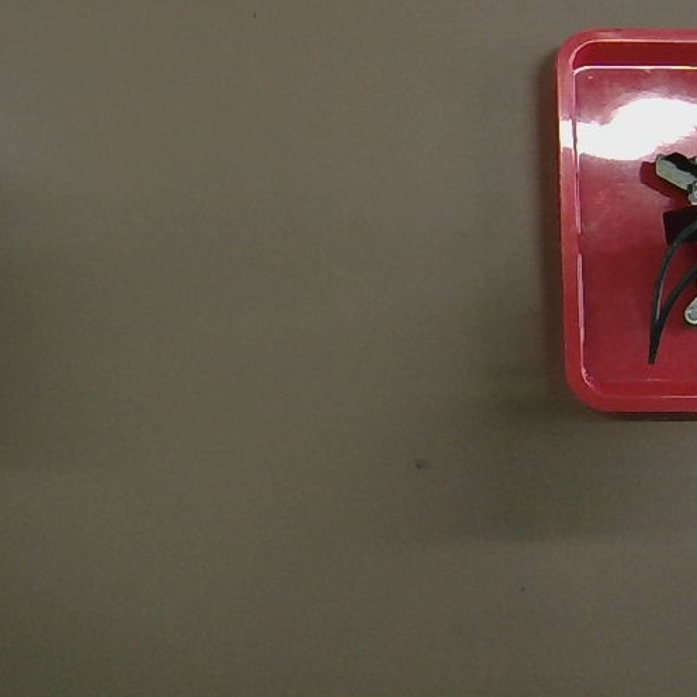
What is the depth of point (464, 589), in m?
0.82
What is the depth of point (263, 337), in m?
0.85
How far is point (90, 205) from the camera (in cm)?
86.5
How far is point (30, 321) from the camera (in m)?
0.85
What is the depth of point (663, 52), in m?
0.85
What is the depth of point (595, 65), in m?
0.87
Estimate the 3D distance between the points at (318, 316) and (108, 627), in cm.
31.8
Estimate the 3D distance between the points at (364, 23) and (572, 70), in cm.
18.9
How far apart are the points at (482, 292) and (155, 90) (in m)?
0.34
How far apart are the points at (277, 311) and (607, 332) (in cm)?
29.0
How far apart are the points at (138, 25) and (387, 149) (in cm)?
25.4
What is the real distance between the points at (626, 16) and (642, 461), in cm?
40.0
